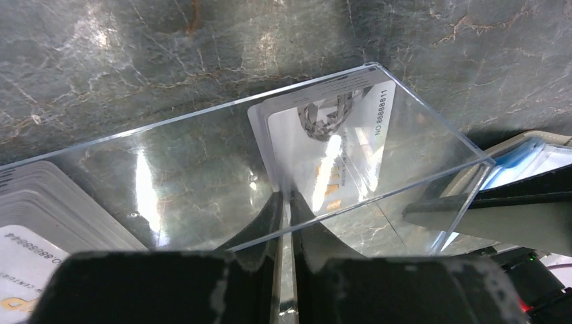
Measured from the camera, pixel (x=459, y=304) is 30mm away.
In this image, the depth of pixel (x=528, y=236) is roughly 129mm.
Of pixel (x=533, y=260) and pixel (x=508, y=104), the one in front from the camera's view is pixel (x=508, y=104).
